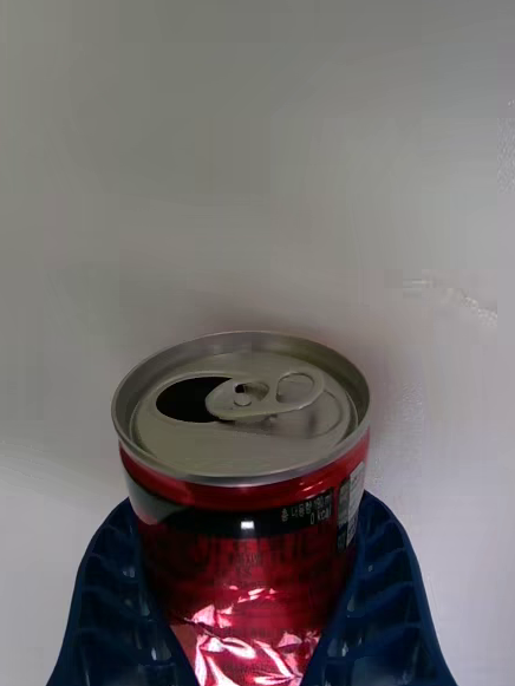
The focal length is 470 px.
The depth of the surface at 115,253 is 123 mm.
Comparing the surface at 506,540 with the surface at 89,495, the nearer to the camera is the surface at 506,540.
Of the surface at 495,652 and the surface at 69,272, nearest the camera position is the surface at 69,272.
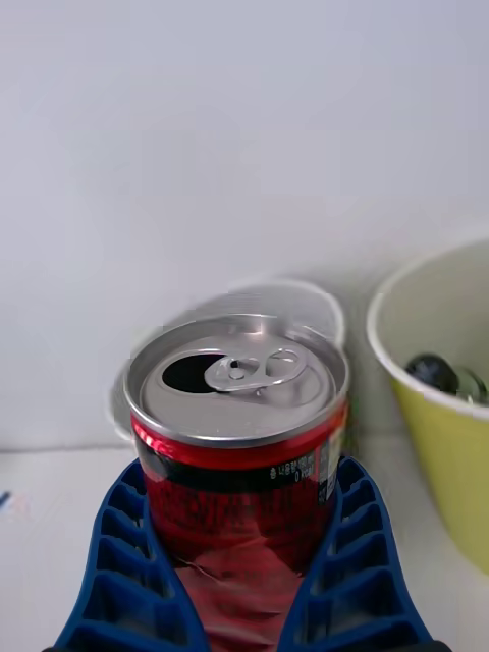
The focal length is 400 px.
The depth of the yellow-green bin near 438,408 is 220 mm.
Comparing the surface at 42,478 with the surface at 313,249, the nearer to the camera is the surface at 313,249.
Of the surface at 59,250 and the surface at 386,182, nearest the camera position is the surface at 386,182.
